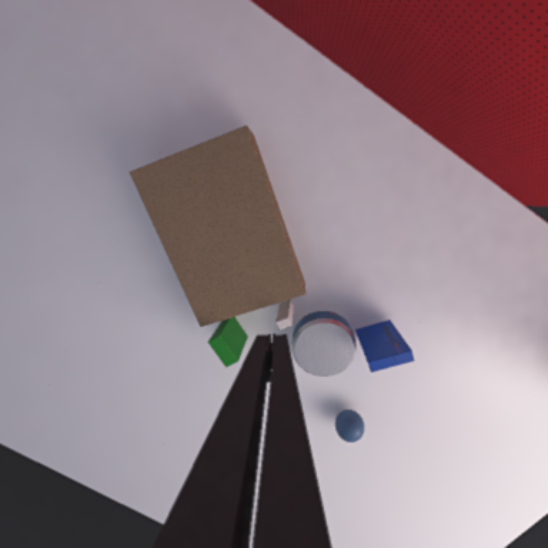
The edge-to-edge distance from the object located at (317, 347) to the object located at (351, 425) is 72 mm.
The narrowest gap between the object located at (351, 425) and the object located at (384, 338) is 108 mm.
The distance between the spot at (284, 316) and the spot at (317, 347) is 69 mm.
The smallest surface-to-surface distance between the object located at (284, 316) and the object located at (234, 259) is 15 mm.
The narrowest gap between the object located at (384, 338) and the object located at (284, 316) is 92 mm.
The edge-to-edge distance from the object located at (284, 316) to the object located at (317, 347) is 20 mm.
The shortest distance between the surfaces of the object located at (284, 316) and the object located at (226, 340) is 64 mm.
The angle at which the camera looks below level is 74 degrees.
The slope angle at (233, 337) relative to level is 90 degrees.
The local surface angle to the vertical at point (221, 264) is 90 degrees.
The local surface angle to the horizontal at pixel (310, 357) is 0 degrees.
